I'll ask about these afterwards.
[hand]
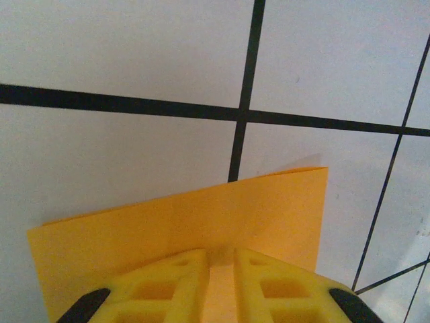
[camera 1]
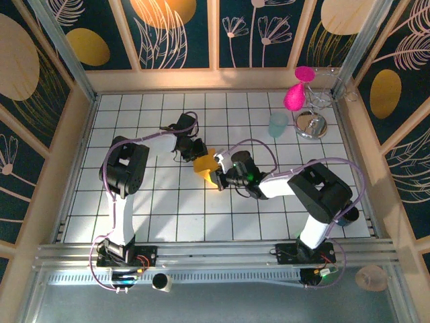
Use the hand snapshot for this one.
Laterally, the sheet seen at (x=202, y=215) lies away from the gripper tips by 5 millimetres to the left.
